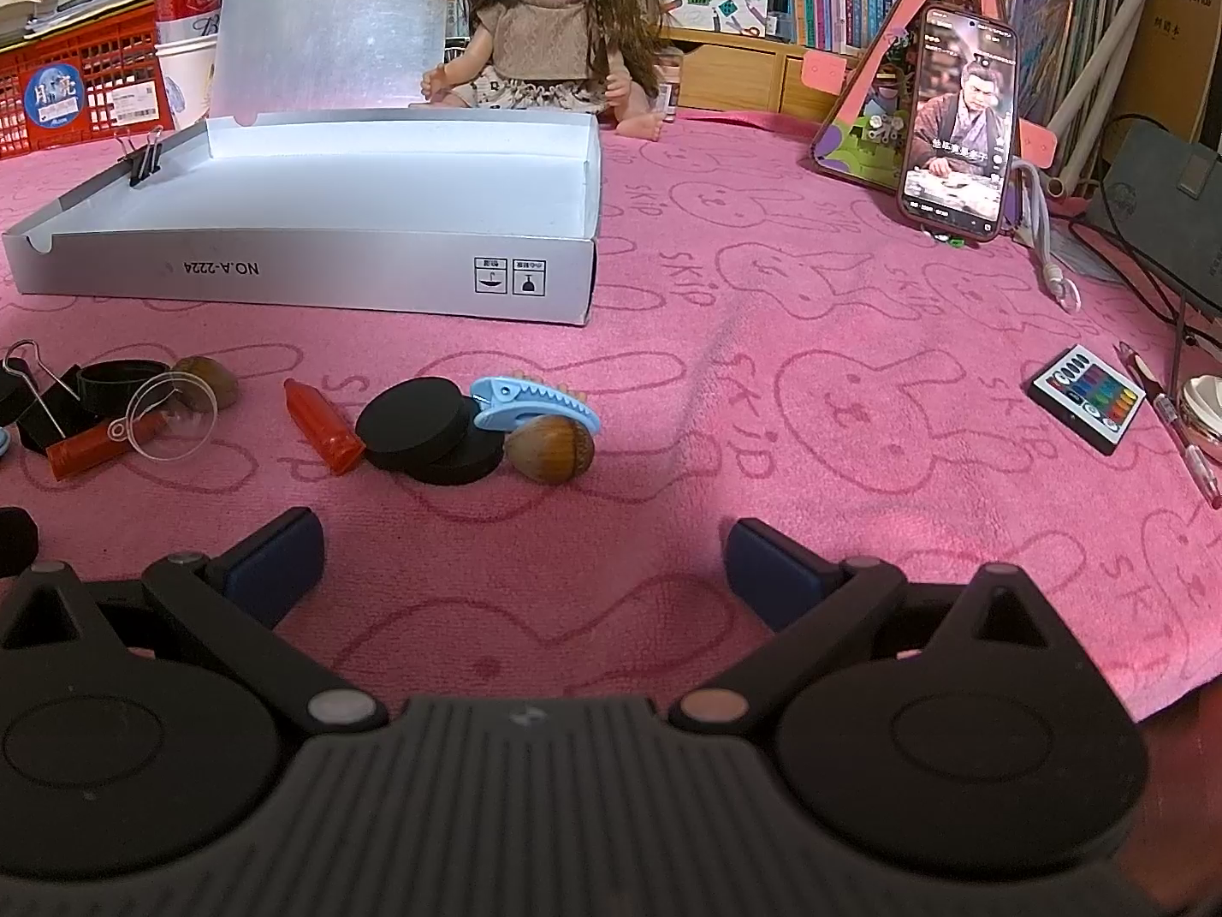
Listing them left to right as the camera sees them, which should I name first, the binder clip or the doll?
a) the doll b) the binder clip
b)
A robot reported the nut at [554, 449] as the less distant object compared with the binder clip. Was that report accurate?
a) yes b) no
a)
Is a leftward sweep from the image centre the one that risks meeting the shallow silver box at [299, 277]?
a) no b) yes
b)
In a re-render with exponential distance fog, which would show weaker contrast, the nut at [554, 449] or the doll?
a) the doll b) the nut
a)
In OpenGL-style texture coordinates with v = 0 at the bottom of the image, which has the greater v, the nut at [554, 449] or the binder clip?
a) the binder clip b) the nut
a)
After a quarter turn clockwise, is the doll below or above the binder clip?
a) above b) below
b)
